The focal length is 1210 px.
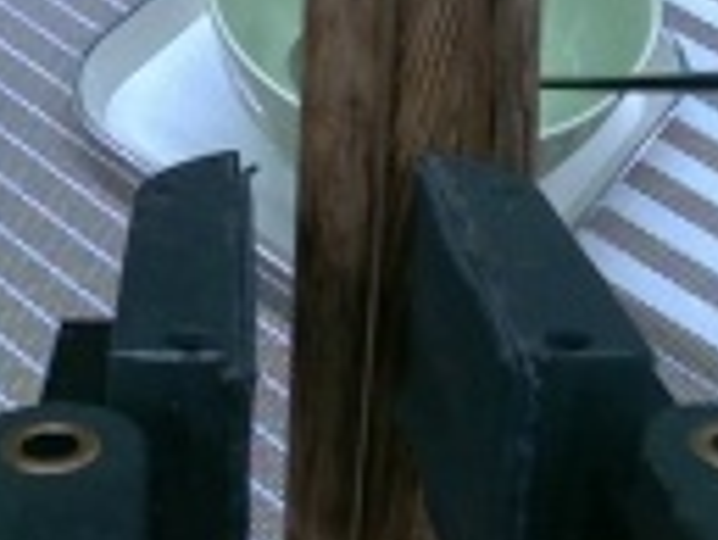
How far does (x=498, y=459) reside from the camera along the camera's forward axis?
3.08 inches

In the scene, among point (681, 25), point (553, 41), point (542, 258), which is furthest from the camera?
point (681, 25)

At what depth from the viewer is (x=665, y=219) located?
372mm

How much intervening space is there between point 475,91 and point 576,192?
0.810ft

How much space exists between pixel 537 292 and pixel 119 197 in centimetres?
28.8

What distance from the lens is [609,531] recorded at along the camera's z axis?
0.079 meters

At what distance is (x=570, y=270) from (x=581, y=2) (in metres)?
0.280

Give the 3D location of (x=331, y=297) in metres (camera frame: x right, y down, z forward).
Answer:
(-0.003, 0.002, 0.104)

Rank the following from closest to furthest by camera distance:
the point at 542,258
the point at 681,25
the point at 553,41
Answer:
the point at 542,258 < the point at 553,41 < the point at 681,25

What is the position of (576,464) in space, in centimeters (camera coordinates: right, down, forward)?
(1.3, 1.2, 7.7)

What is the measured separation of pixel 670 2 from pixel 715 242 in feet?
0.323

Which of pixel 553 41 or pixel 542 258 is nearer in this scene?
pixel 542 258

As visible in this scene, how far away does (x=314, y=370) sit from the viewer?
106mm

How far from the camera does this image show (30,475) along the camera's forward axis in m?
0.067

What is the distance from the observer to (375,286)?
106 millimetres

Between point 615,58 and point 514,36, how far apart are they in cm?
21.6

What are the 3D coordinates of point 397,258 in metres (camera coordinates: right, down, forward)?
(0.003, -0.001, 0.107)

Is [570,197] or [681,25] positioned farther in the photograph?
[681,25]

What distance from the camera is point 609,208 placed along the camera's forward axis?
37.3 cm

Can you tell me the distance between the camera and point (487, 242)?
3.52 inches

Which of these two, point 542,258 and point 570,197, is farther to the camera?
point 570,197

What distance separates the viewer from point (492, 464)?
3.11 inches

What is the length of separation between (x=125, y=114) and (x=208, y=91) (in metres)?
0.027
